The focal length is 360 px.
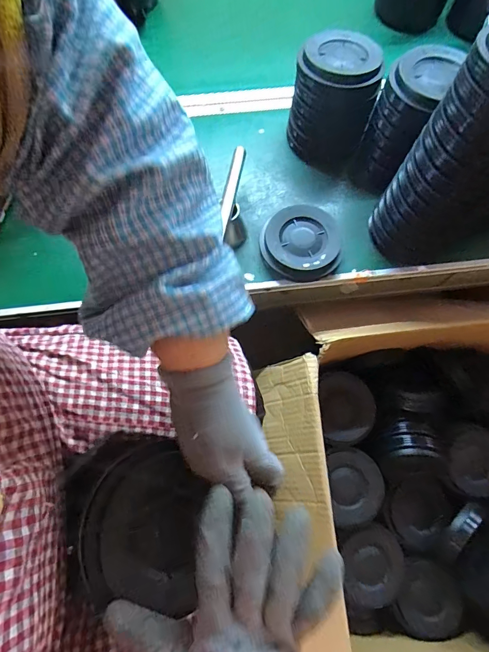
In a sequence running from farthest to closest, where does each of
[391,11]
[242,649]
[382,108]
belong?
[391,11]
[382,108]
[242,649]

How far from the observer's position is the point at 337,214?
1.849ft

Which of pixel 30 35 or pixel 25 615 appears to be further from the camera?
pixel 25 615

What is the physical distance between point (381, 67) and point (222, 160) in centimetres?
25.6

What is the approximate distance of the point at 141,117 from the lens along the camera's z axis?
0.609 ft

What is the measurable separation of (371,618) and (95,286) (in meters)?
0.723

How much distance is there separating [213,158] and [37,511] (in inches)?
21.49

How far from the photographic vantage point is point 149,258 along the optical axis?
213mm

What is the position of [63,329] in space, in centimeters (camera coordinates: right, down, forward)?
(-21.4, 0.5, 42.8)

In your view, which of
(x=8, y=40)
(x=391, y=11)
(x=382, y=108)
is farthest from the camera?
(x=391, y=11)

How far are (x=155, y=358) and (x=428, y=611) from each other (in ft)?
2.088

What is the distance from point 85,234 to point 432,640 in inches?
31.36

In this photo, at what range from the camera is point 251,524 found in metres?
0.232

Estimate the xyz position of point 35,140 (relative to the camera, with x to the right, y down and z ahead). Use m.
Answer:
(-0.101, -0.089, 0.174)

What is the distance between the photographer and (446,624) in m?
0.593

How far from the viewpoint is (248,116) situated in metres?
0.621

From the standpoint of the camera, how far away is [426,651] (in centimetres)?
56.9

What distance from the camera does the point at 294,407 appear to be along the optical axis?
1.727 feet

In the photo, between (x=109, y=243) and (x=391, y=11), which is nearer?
(x=109, y=243)

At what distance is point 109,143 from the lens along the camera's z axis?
177 mm

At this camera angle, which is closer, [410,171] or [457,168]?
[457,168]

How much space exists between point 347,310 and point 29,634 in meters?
0.633

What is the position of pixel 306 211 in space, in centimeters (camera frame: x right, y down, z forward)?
(9.3, -17.2, 54.2)
